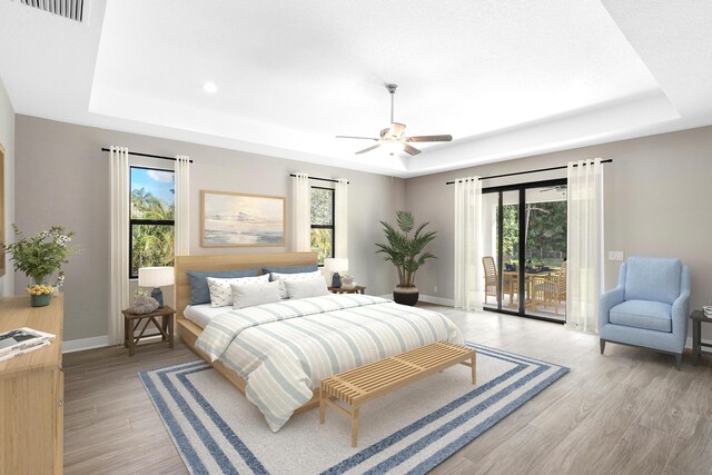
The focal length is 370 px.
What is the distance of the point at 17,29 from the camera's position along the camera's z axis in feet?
7.52

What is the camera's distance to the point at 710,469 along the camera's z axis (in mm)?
2135

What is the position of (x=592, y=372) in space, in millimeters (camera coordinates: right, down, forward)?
(2323, 1323, 3609)

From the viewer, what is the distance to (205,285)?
4477mm

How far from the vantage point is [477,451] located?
2312 millimetres

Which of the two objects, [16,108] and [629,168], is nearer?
[16,108]

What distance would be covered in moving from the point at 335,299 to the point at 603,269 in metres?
3.69

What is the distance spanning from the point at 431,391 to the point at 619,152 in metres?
4.10

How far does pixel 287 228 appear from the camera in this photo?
19.1 ft

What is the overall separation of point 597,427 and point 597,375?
113 centimetres

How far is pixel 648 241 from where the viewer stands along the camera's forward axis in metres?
4.61

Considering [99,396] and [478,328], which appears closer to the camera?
[99,396]

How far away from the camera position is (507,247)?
244 inches

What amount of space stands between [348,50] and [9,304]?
325 centimetres

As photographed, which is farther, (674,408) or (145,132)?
(145,132)

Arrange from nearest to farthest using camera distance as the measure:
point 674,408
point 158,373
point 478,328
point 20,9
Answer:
point 20,9, point 674,408, point 158,373, point 478,328

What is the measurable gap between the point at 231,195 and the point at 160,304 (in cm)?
175

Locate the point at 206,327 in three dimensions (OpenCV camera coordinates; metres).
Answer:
(-1.48, 0.89, 3.64)

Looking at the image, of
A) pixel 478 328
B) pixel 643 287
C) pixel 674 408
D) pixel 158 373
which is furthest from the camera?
pixel 478 328

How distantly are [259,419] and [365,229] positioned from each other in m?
4.63

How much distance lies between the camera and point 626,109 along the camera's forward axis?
4262 mm

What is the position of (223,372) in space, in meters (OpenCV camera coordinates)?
(-1.22, 1.24, 3.37)

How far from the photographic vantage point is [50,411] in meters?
1.53
